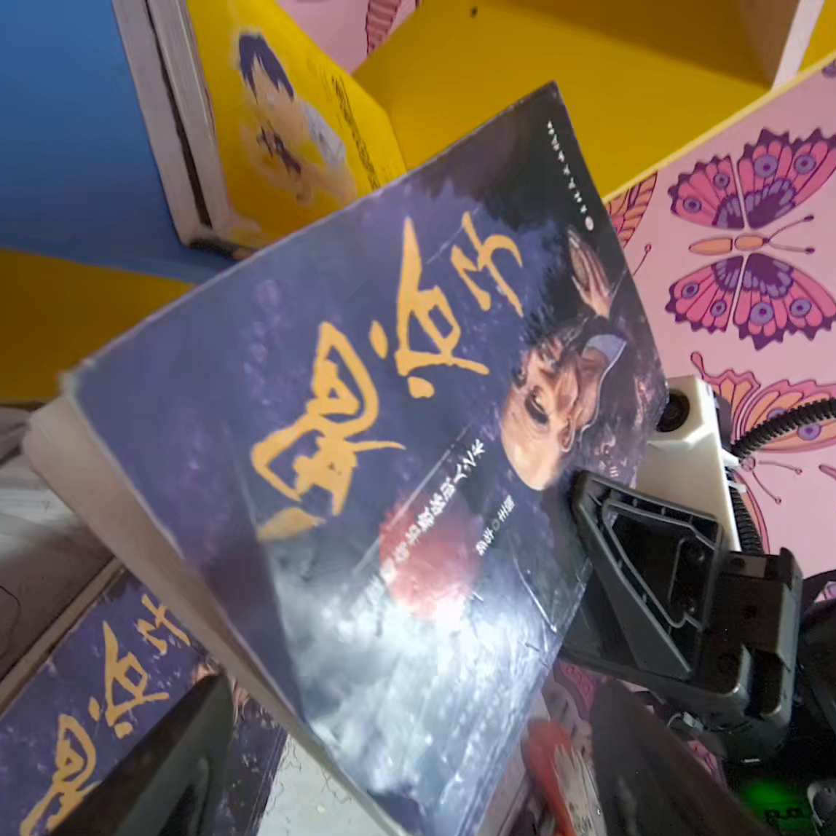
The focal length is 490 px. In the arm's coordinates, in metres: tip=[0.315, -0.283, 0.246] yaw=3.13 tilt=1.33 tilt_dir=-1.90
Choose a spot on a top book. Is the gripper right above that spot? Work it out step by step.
Top book: at (317, 450)
Spot straight below the gripper: (333, 726)
Gap right in the picture ≈ -0.027 m
Gap up in the picture ≈ 0.043 m
Picture right, in the arm's axes = (cos(yaw), sin(yaw)) = (cos(3.13), sin(3.13)) = (-1.000, 0.012)
Picture up, in the arm's axes = (-sin(yaw), cos(yaw)) = (-0.012, -1.000)
Move = gap right × picture right + gap up × picture up = -0.027 × (-1.000, 0.012) + 0.043 × (-0.012, -1.000) = (0.026, -0.043) m
New position = tip + move = (0.315, -0.283) + (0.026, -0.043) = (0.341, -0.326) m
Length of the move = √(0.026² + (-0.043)²) = 0.050 m
Lined up (within 0.02 m)? 0.050 ≥ 0.02, so no
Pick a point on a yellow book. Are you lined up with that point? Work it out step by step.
Yellow book: at (274, 143)
Spot straight below the gripper: (333, 726)
Gap right in the picture ≈ -0.043 m
Gap up in the picture ≈ 0.243 m
Picture right, in the arm's axes = (cos(yaw), sin(yaw)) = (cos(3.13), sin(3.13)) = (-1.000, 0.012)
Picture up, in the arm's axes = (-sin(yaw), cos(yaw)) = (-0.012, -1.000)
Move = gap right × picture right + gap up × picture up = -0.043 × (-1.000, 0.012) + 0.243 × (-0.012, -1.000) = (0.040, -0.244) m
New position = tip + move = (0.315, -0.283) + (0.040, -0.244) = (0.355, -0.527) m
Length of the move = √(0.040² + (-0.244)²) = 0.247 m
Lined up (within 0.02 m)? 0.247 ≥ 0.02, so no
